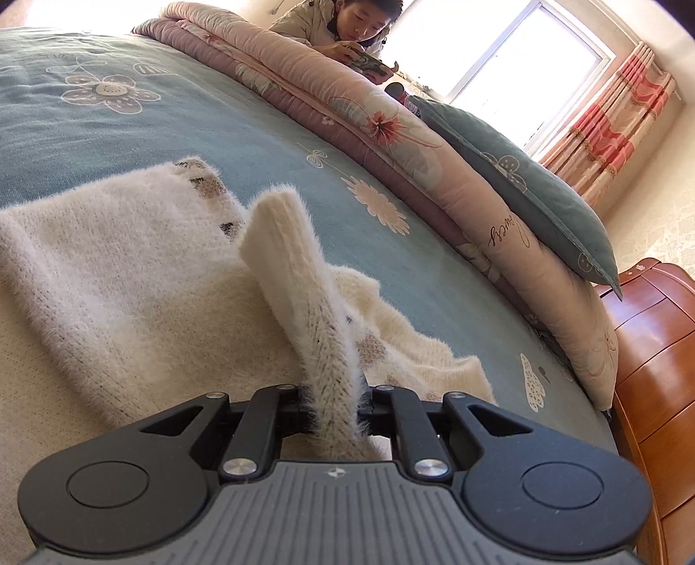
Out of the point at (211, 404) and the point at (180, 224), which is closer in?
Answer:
the point at (211, 404)
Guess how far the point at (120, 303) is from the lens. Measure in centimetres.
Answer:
13.0 centimetres
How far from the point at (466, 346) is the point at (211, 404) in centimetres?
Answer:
33.7 centimetres
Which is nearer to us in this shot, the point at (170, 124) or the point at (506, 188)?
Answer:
the point at (170, 124)
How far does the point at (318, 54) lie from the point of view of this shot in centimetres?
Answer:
62.1 centimetres
